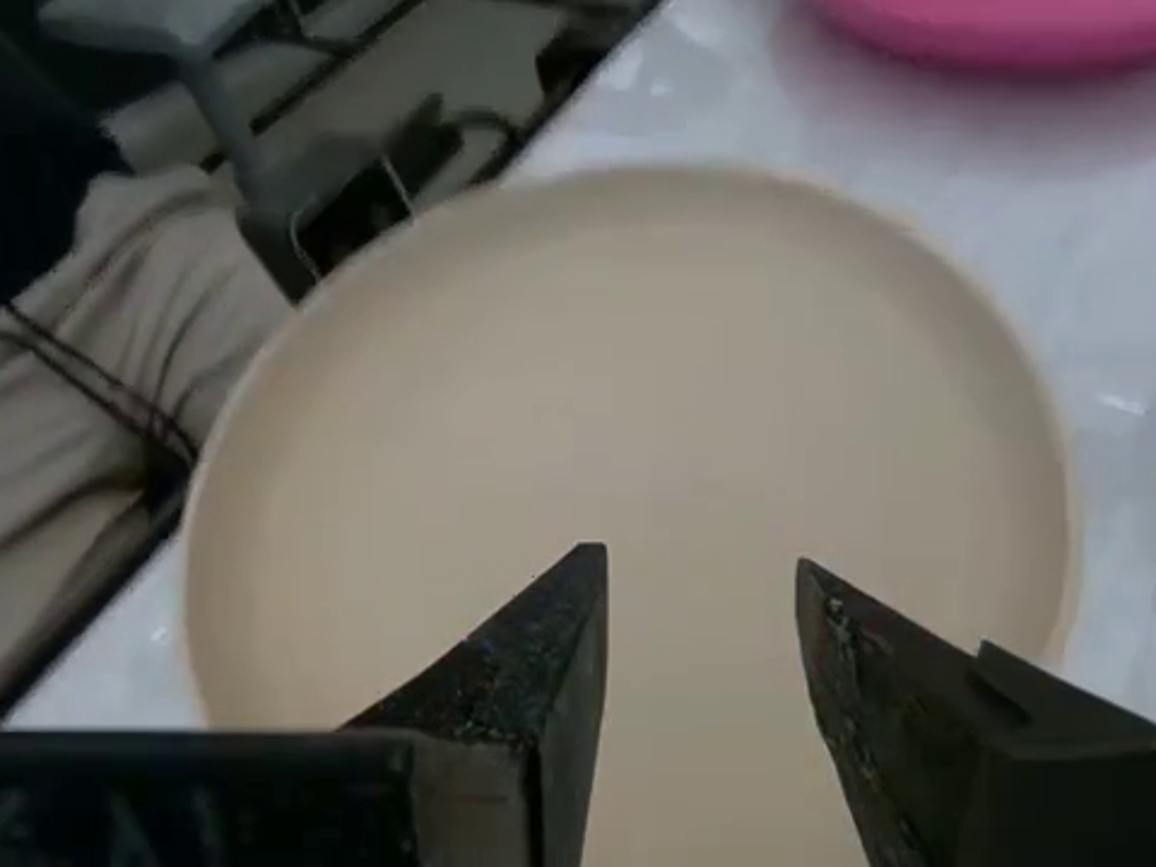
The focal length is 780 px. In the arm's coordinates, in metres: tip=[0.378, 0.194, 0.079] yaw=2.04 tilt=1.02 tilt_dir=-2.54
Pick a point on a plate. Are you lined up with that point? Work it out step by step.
Plate: pixel (637, 388)
Where the gripper would land if lowered vertically: (739, 731)
Error right in the image ≈ -0.020 m
Error up in the image ≈ 0.099 m
Image right, in the arm's axes = (cos(yaw), sin(yaw)) = (cos(2.04), sin(2.04)) = (-0.452, 0.892)
Image up, in the arm's axes = (-sin(yaw), cos(yaw)) = (-0.892, -0.452)
Move = error right × image right + error up × image up = -0.020 × (-0.452, 0.892) + 0.099 × (-0.892, -0.452) = (-0.079, -0.063) m
Goal = tip + move = (0.378, 0.194) + (-0.079, -0.063) = (0.299, 0.131) m
Distance to move = √((-0.079)² + (-0.063)²) = 0.101 m
Lined up (within 0.02 m)? 0.101 ≥ 0.02, so no
